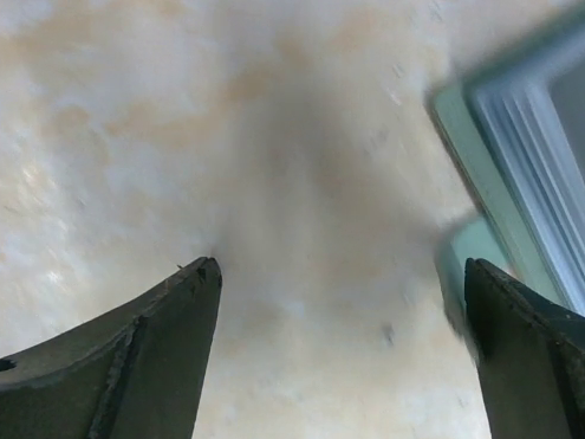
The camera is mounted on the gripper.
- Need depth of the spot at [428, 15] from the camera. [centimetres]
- 14.0 centimetres.
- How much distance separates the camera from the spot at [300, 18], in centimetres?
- 13.9 centimetres.
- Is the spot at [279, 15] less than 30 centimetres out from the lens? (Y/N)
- Y.
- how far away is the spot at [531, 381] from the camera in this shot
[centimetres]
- 9.4 centimetres.
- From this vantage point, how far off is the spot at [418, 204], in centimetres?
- 15.6 centimetres.
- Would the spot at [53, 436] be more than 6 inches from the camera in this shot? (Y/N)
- N.
